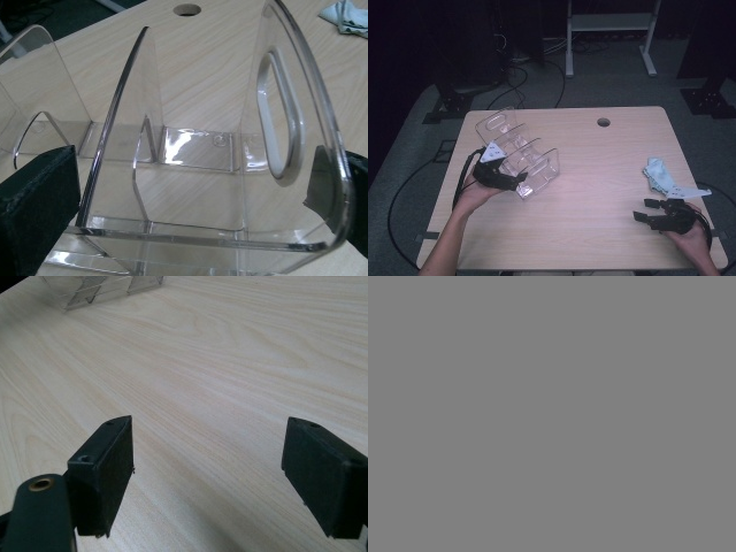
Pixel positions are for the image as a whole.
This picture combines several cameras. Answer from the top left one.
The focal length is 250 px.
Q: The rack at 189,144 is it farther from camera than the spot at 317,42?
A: no
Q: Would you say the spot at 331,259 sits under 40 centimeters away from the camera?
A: yes
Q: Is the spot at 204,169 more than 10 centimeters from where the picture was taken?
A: yes
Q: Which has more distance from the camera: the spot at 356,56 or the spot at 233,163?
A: spot at 356,56
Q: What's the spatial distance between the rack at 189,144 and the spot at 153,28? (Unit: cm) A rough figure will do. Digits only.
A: 24
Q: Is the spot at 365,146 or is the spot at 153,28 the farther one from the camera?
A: spot at 153,28
